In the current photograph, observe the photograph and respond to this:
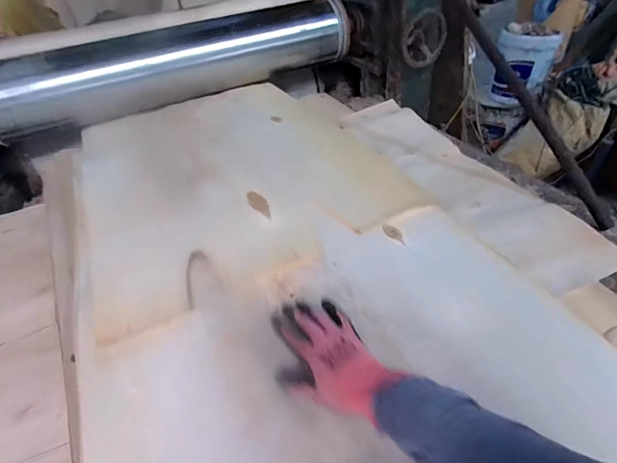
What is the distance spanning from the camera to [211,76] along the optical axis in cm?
123.1

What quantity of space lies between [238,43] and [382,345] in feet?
3.585

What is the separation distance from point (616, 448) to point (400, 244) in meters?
0.361

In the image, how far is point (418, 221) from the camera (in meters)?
0.662

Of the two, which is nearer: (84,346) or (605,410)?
(605,410)

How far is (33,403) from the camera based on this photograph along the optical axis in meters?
0.614

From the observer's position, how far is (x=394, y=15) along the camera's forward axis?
1173 mm

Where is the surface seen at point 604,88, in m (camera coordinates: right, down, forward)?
(1.528, -0.740, 1.936)

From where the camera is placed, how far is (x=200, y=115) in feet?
3.339

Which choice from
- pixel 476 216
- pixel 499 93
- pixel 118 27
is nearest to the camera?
pixel 476 216

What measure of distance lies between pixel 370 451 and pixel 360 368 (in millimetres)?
92

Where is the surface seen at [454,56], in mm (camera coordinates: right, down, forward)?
(515, -620, 1310)

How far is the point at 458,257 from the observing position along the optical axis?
22.97 inches

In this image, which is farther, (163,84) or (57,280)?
(163,84)

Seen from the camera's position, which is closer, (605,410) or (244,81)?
(605,410)

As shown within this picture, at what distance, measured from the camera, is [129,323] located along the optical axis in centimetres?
55.6

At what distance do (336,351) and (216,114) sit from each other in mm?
808

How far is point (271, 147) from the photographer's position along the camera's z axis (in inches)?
36.04

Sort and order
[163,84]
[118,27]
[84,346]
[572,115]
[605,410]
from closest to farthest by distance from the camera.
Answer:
[605,410], [84,346], [118,27], [163,84], [572,115]

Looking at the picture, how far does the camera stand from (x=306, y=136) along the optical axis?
0.994 meters

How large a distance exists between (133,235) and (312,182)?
37.6 centimetres

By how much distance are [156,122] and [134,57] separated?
0.965 feet

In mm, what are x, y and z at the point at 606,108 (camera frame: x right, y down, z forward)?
(1496, -620, 1886)
